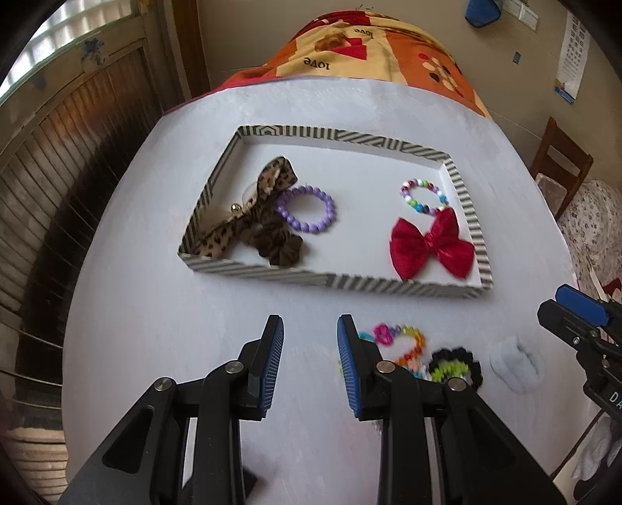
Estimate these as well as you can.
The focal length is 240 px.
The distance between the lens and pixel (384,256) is 10.0 inches.
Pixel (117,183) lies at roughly 14.9 inches from the camera.
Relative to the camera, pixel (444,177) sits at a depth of 12.5 inches.
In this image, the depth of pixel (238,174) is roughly 11.9 inches.
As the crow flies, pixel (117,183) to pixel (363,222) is 20.3 inches.
